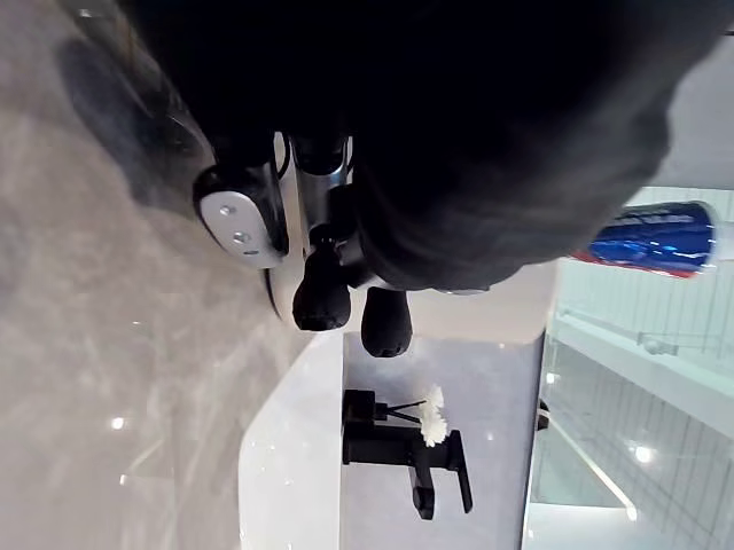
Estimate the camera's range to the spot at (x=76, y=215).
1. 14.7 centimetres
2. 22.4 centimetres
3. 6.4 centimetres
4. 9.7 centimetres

4.

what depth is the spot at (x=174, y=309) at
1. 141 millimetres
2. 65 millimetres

1.

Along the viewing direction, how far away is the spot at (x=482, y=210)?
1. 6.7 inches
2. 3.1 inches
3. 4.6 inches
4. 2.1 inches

4.

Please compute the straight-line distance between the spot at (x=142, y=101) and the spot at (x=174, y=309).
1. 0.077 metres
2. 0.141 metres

1.

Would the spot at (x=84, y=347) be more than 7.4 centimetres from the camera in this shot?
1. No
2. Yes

2.

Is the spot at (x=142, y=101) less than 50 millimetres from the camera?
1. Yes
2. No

2.

